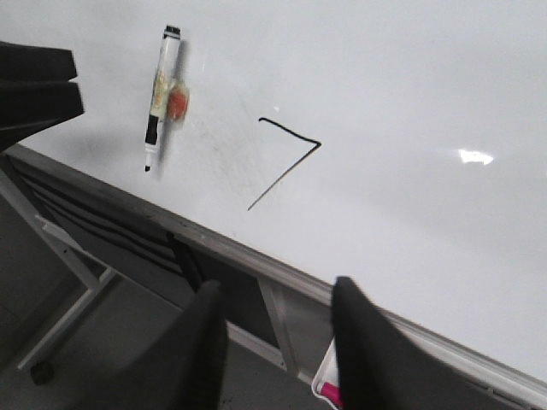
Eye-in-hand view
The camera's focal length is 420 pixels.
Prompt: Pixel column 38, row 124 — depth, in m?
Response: 0.272 metres

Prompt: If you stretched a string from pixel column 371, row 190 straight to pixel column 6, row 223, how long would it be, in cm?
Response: 108.3 centimetres

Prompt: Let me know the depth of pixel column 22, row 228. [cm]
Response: 112.5 centimetres

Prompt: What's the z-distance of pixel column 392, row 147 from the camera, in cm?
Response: 31.3 centimetres

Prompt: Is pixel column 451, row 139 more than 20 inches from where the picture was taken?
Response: Nope

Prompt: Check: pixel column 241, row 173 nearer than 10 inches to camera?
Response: Nope

